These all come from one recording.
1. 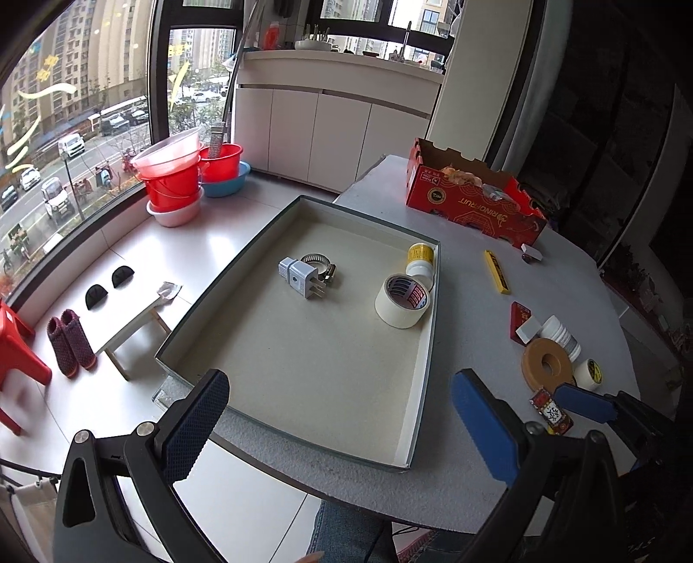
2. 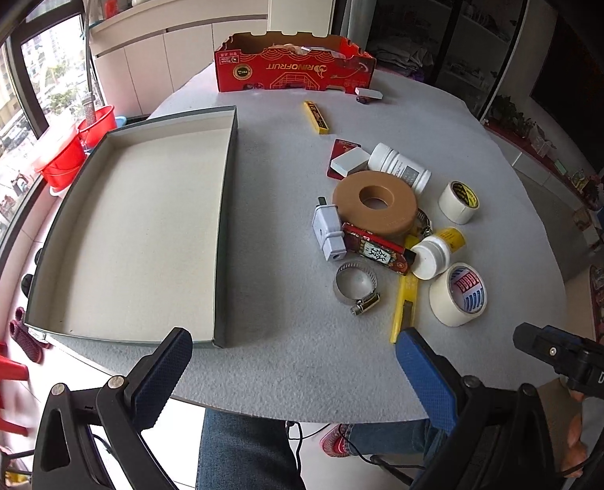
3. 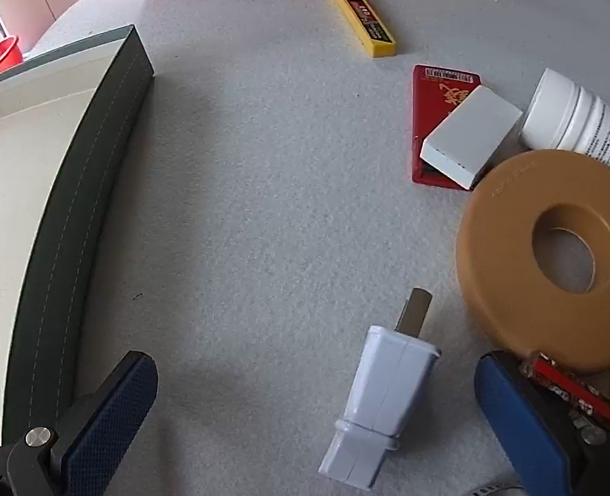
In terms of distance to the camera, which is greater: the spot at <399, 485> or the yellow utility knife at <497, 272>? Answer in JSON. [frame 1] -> {"estimate": "yellow utility knife at <497, 272>"}
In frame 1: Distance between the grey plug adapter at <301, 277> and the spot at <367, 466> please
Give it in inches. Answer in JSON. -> {"estimate_in": 7.1}
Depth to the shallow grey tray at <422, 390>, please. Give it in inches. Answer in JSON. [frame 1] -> {"estimate_in": 7.7}
